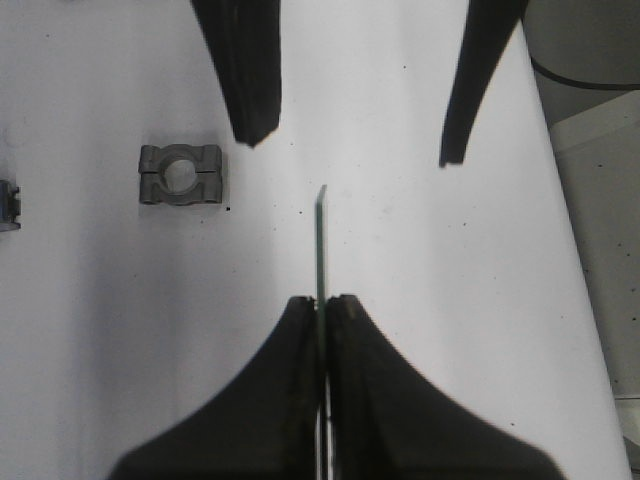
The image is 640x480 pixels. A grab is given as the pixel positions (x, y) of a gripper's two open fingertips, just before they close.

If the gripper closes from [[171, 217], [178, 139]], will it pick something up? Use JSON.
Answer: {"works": true}

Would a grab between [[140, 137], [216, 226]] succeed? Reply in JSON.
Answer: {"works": true}

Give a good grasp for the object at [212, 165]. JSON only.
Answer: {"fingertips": [[180, 223], [185, 133]]}

